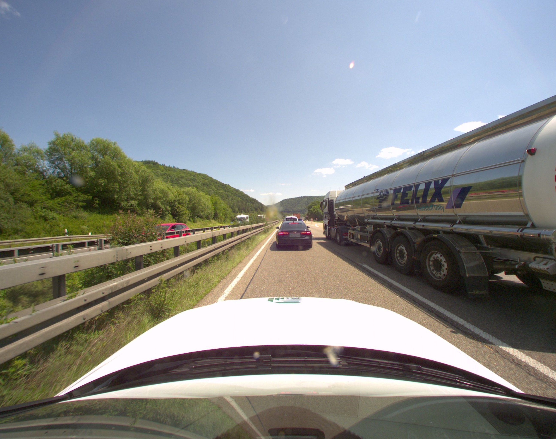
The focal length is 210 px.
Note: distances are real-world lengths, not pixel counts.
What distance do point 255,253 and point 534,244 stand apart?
316 inches

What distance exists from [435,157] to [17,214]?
49.6 ft

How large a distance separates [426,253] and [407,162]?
10.9ft

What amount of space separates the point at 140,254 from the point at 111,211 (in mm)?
37053

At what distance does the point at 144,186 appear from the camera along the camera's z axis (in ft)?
120

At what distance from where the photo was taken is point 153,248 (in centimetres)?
386

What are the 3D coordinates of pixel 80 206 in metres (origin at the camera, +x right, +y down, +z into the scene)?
(-26.63, -1.60, 27.56)

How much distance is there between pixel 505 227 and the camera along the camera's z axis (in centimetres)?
364

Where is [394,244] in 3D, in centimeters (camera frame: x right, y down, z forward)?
(326, 76, 603)

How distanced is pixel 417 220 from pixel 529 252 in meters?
2.10

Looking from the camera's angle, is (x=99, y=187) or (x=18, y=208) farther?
(x=99, y=187)

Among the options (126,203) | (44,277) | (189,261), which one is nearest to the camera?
(44,277)

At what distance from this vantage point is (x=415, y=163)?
243 inches

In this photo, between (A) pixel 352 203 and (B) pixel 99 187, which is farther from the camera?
(B) pixel 99 187

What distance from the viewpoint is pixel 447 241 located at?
4.07m

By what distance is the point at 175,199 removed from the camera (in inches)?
1963

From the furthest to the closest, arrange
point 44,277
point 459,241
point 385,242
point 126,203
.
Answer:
point 126,203 → point 385,242 → point 459,241 → point 44,277

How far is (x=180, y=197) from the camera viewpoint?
51033mm

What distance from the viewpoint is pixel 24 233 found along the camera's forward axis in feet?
29.0

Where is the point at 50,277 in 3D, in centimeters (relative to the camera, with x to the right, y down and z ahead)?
(-244, 62, 219)

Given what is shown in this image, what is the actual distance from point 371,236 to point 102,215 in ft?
117

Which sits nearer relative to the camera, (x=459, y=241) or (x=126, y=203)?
(x=459, y=241)

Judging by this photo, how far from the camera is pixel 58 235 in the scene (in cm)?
2061
